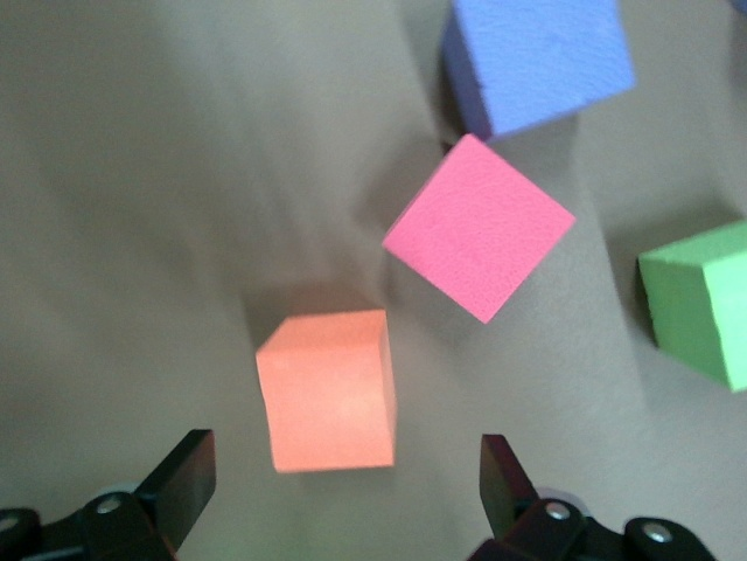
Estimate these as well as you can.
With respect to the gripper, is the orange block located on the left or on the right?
Should be left.

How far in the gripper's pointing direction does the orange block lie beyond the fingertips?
Roughly 1.3 inches.

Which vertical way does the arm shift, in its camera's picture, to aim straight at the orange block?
That's a move up.

